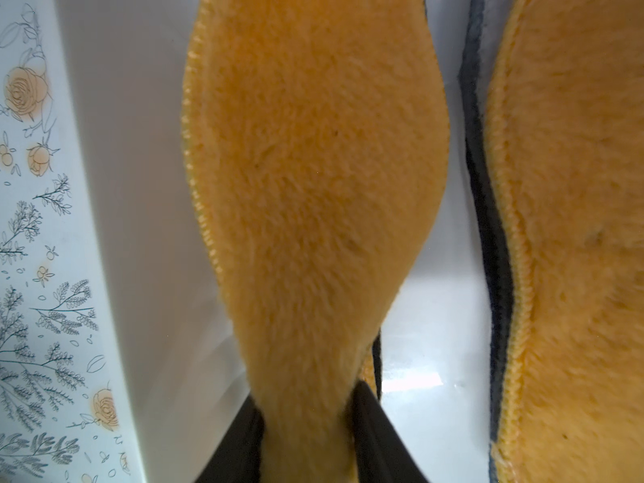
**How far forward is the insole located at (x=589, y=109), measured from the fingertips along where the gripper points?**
Something like 4 cm.

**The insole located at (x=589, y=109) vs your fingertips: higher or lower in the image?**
The insole located at (x=589, y=109) is higher in the image.

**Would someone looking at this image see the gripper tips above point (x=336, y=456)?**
Yes.

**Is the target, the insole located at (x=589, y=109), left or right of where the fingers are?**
The answer is right.

